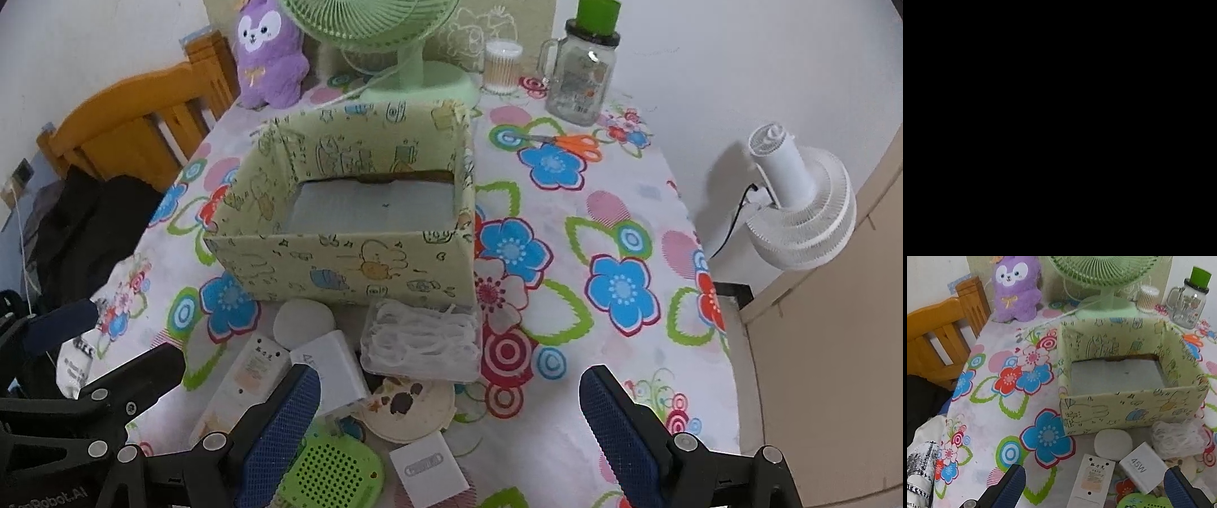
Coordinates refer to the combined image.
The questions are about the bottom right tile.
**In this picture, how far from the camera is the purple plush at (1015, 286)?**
I'd estimate 414 millimetres.

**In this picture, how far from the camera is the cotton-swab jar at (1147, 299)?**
I'd estimate 448 millimetres.

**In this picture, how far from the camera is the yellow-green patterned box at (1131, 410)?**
I'd estimate 210 millimetres.

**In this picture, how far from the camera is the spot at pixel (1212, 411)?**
I'd estimate 260 millimetres.

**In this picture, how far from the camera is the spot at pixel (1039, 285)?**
I'd estimate 508 millimetres.

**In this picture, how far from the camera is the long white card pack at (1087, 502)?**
I'd estimate 187 millimetres.

